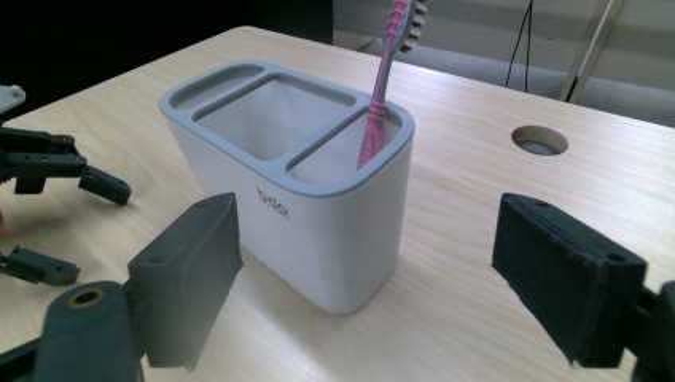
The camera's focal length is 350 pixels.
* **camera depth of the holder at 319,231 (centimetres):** 16
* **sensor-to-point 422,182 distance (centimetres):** 30
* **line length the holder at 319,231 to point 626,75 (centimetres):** 155
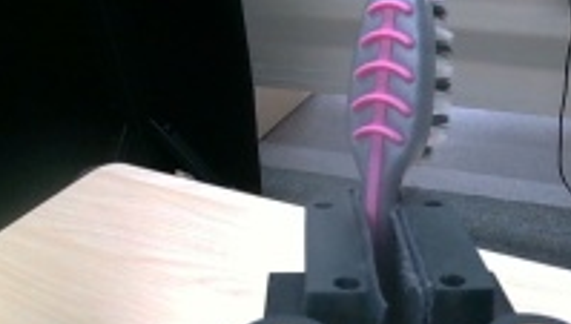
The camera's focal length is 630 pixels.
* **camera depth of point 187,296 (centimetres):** 47
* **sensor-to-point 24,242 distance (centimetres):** 57
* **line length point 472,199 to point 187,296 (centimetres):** 139
